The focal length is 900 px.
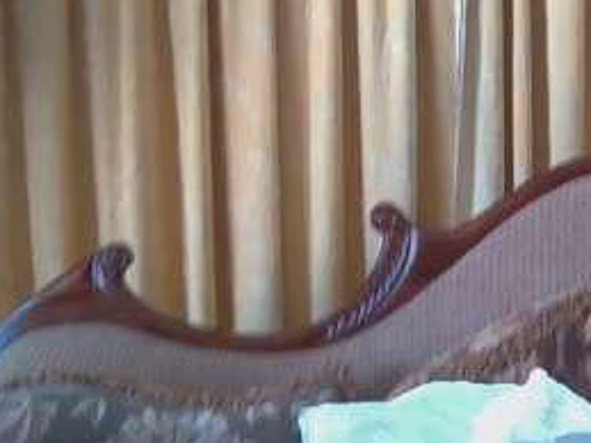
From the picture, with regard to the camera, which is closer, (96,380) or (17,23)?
(96,380)

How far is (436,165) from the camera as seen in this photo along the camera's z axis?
2304 millimetres

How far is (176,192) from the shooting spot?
245.8cm

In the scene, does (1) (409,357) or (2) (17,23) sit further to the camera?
(2) (17,23)

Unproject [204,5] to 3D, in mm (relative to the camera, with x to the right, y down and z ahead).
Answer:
(-221, -549, 2404)

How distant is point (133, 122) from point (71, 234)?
0.346 m

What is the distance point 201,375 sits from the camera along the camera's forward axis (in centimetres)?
179.4

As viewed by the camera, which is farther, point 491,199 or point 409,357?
point 491,199

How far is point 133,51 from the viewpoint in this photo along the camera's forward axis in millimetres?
2452

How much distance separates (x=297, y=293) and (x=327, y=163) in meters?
0.353

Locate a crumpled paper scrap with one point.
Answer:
[489, 428]

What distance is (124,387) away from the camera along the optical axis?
1.712 metres

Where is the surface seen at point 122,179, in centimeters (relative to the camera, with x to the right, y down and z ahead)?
(-44.2, -10.7, 247.9)

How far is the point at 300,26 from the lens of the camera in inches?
92.94

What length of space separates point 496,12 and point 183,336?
113.2cm

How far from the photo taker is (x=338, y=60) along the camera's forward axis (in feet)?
7.680

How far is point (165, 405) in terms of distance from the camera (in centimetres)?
166.9

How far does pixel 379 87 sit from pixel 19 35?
3.118 feet
